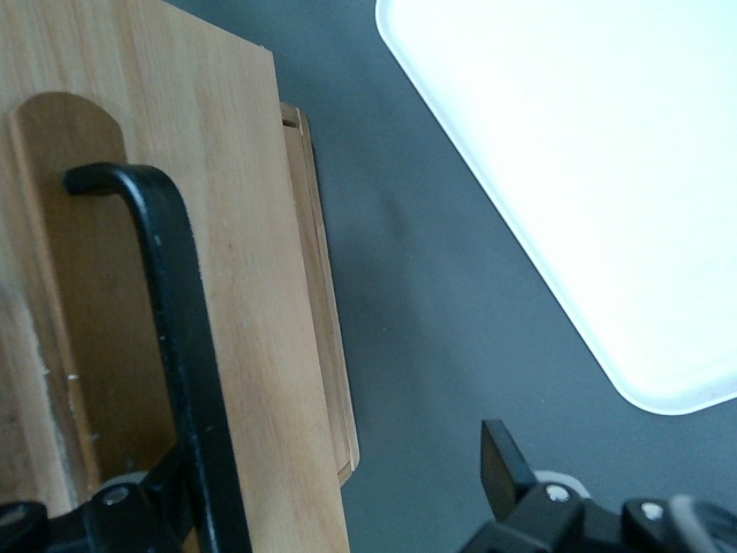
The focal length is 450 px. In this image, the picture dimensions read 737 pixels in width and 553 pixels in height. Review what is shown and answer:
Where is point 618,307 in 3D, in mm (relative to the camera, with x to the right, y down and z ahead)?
(177, 22, 318)

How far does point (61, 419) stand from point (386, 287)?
0.30m

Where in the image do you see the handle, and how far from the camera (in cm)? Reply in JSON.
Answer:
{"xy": [173, 324], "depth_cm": 10.9}

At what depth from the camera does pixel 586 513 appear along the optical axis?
9.2 centimetres

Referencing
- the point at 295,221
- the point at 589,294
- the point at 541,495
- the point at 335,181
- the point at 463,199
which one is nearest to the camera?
the point at 541,495

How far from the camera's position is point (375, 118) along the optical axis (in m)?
0.37

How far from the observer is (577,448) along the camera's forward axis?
350 mm

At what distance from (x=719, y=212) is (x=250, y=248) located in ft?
0.96

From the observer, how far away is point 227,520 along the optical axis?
11.6cm

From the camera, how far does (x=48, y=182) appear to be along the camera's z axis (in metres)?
0.12

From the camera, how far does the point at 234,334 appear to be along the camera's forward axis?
0.577 feet

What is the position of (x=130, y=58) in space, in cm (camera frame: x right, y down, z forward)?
(-8.3, -7.5, 15.0)

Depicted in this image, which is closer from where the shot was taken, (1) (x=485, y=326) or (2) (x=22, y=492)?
(2) (x=22, y=492)

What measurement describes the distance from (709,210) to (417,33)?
243 mm

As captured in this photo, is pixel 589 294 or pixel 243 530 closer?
pixel 243 530

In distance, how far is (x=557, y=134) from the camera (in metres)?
0.32

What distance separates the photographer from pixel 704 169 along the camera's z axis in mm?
282

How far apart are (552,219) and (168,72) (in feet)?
0.88
